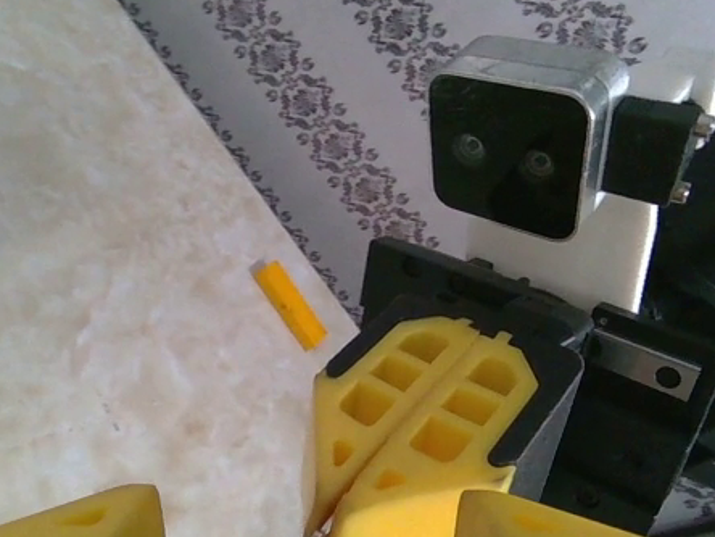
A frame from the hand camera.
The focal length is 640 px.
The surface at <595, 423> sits 17.8 centimeters from the camera.
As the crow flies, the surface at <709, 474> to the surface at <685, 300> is 7.9 centimeters.
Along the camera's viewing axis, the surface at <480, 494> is 8.7 centimeters out.
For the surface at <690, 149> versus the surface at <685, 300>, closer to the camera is the surface at <690, 149>.
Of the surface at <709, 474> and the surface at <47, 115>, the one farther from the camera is the surface at <47, 115>.
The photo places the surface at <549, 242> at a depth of 18.5 centimeters.
